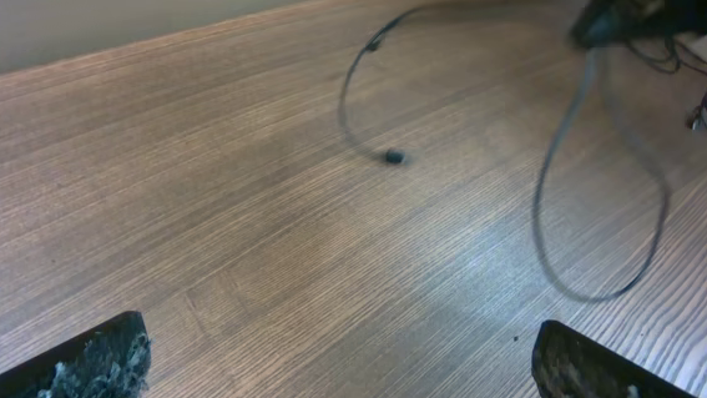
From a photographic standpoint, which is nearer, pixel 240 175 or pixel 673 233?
pixel 240 175

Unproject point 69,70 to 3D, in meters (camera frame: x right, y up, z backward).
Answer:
(-0.291, 0.131, -0.401)

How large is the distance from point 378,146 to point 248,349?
0.819 feet

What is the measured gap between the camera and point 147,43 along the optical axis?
1.456 ft

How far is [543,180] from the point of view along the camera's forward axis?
495mm

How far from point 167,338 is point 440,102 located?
40.0 cm

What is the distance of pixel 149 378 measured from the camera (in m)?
0.29

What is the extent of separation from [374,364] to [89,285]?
23.8 centimetres

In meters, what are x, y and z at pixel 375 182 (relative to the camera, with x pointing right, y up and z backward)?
(0.024, 0.017, -0.430)

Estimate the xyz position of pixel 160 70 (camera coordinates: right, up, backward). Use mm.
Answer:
(-209, 139, -429)

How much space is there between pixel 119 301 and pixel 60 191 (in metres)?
0.12

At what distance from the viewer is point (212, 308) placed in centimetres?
32.8

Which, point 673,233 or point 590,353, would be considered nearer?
point 590,353

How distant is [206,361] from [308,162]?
0.683ft

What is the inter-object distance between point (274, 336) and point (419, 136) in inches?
10.89

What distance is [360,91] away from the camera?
490 millimetres

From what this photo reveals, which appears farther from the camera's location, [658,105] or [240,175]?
[658,105]

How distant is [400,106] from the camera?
0.49 metres

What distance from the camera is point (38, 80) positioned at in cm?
38.7

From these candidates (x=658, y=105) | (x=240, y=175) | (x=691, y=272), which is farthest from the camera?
(x=658, y=105)

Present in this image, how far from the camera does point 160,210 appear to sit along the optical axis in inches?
14.02

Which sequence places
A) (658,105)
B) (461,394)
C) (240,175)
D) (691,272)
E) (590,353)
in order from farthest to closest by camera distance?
1. (658,105)
2. (691,272)
3. (240,175)
4. (461,394)
5. (590,353)

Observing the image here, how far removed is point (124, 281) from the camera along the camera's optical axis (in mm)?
321
